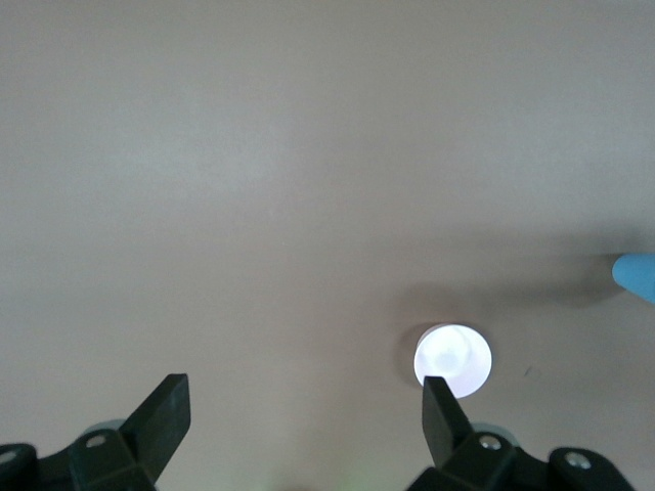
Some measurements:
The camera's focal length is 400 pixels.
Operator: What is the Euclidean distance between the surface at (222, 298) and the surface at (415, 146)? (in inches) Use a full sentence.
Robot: The surface at (222, 298) and the surface at (415, 146) sit about 15.3 in from each other.
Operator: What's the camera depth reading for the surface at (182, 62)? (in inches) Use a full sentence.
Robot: From the lens, the surface at (182, 62) is about 23.5 in away.
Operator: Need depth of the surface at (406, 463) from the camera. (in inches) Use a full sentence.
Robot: As far as I can tell, the surface at (406, 463) is 26.9 in from the camera.
